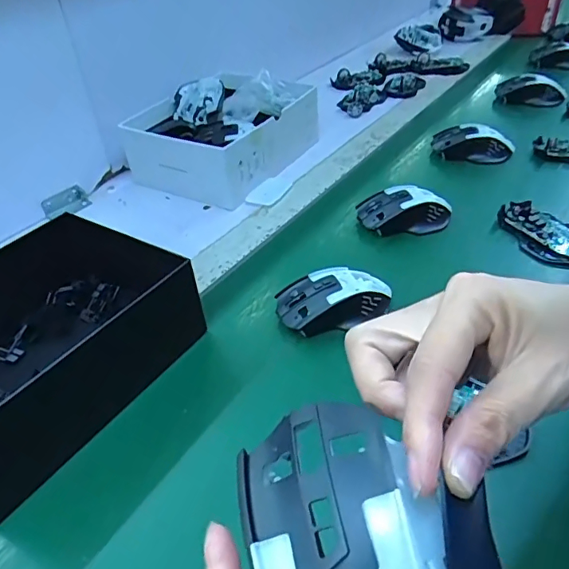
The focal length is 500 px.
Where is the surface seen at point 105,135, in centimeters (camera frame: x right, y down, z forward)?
(-26.0, -21.7, 72.5)

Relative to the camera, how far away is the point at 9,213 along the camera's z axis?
0.650 metres

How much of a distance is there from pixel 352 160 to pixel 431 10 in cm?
117.5

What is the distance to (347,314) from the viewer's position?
0.470 meters

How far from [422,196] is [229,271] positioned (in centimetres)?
24.6

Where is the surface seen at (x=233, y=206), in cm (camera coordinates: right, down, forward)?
(-6.9, -10.4, 66.8)

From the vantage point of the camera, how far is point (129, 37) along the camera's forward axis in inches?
70.20

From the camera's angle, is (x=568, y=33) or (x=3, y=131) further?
(x=568, y=33)

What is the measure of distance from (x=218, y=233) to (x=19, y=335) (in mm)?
252

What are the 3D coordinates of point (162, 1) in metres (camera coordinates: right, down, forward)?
(-0.424, -0.979, 1.727)

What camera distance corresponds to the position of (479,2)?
1.158m

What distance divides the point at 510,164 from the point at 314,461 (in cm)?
64.7

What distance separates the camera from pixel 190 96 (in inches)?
30.83

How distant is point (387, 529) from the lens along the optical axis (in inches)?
6.13

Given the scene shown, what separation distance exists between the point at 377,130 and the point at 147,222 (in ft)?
1.344

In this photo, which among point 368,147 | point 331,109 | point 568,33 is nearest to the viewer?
point 368,147

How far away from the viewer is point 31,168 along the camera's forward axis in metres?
0.656

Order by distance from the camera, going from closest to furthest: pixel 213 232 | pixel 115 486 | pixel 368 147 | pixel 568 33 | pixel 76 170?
pixel 115 486, pixel 213 232, pixel 76 170, pixel 368 147, pixel 568 33

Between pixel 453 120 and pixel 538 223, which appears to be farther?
pixel 453 120

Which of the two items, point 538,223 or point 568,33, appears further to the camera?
point 568,33

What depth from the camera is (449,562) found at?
15.4 cm

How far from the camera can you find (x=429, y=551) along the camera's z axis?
0.509 ft

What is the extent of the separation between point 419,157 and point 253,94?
266 millimetres
